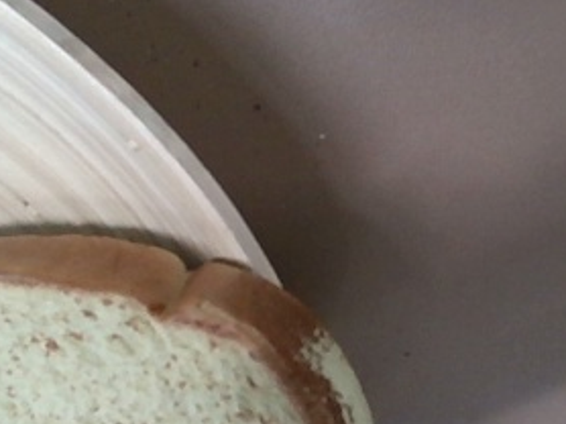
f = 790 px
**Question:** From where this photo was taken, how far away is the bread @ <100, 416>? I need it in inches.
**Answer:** about 7.0 inches

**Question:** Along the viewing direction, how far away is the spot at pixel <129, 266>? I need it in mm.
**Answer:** about 164 millimeters

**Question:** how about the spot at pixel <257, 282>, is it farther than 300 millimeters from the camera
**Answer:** no

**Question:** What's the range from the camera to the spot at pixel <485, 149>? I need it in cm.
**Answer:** about 18.5 centimeters

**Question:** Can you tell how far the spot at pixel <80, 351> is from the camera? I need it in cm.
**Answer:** about 17.0 centimeters

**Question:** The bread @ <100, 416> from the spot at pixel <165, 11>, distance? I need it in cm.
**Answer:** about 9.4 centimeters

